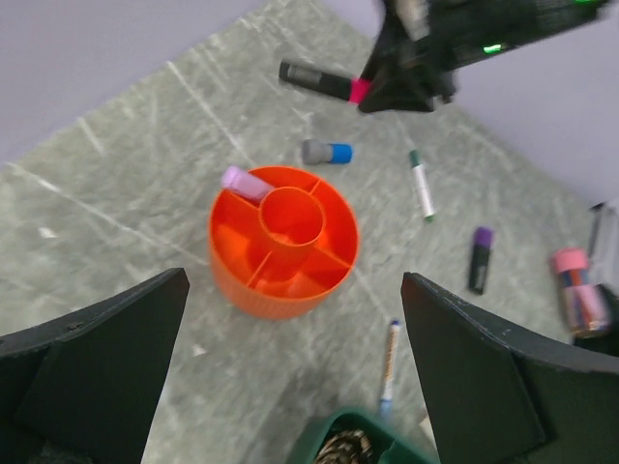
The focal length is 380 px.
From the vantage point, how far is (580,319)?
0.53m

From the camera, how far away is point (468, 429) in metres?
0.09

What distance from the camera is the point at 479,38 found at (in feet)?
0.90

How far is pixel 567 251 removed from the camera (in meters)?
0.57

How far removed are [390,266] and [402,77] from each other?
26.1 cm

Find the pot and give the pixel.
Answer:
(283, 242)

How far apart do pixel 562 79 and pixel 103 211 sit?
2.277ft

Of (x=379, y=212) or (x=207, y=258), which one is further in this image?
(x=379, y=212)

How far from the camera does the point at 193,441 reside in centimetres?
35.4

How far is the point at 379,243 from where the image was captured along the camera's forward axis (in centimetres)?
51.3

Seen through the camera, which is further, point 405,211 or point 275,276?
point 405,211

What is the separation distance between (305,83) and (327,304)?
24.8 cm

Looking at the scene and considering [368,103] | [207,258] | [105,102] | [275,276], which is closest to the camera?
[368,103]

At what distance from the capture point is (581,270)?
556 millimetres

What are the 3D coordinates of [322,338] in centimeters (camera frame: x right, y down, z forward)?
(1.6, 11.9, 43.3)

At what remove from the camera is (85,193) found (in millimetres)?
418

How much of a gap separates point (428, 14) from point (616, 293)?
22.26 inches

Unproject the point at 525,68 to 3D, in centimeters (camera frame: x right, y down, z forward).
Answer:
(35.5, -27.2, 61.2)
